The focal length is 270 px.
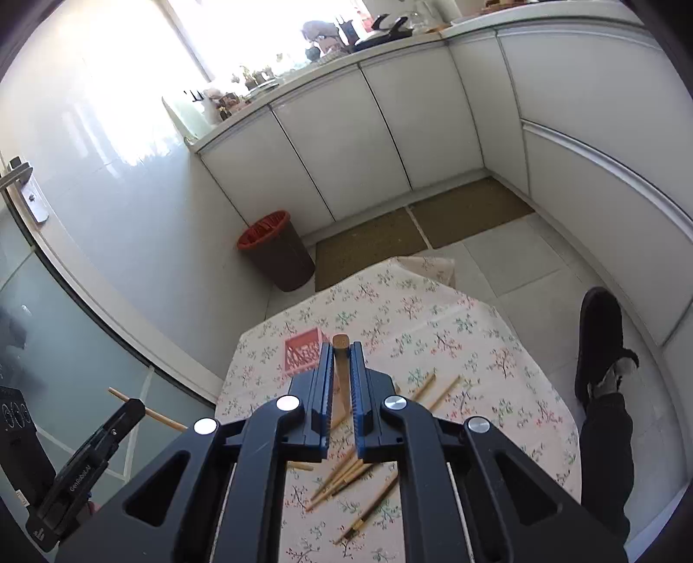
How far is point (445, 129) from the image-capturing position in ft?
3.147

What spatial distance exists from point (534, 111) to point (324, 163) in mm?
853

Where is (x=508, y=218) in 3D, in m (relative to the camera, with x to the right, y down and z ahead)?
(0.665, -0.271, 0.891)

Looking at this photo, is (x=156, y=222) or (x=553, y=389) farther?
(x=156, y=222)

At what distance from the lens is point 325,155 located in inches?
40.84

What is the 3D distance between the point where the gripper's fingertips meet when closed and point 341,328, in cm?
41.6

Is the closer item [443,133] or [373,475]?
[373,475]

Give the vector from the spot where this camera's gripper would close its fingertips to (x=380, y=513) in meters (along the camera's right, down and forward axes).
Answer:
(0.052, 0.277, 0.137)

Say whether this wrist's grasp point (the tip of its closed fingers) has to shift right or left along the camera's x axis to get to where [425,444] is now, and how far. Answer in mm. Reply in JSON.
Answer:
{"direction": "right", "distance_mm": 20}

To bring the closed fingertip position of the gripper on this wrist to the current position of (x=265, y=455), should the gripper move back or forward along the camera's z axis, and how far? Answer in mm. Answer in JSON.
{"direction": "back", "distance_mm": 77}

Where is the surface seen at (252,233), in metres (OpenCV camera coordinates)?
(-0.406, -0.240, 1.152)

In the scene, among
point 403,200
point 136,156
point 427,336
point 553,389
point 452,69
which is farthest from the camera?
point 403,200

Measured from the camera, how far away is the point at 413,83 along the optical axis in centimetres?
82.3

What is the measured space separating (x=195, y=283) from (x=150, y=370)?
0.417 m

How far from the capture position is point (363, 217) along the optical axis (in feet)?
4.184

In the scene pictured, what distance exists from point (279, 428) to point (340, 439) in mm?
377

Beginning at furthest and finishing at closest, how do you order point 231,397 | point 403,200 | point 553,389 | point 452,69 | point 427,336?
1. point 403,200
2. point 452,69
3. point 231,397
4. point 427,336
5. point 553,389

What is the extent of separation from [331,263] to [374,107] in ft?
2.322

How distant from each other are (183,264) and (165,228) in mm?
139

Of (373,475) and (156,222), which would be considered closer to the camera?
(373,475)

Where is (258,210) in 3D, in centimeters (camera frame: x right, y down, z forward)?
(-39.6, -36.2, 119.9)

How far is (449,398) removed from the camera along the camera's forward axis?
35.1 cm

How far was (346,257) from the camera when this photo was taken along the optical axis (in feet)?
3.852

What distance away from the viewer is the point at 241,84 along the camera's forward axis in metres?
1.193

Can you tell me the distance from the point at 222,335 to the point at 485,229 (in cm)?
104.2

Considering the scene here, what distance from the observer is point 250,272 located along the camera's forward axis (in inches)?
45.02

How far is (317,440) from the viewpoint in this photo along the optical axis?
6.4 cm
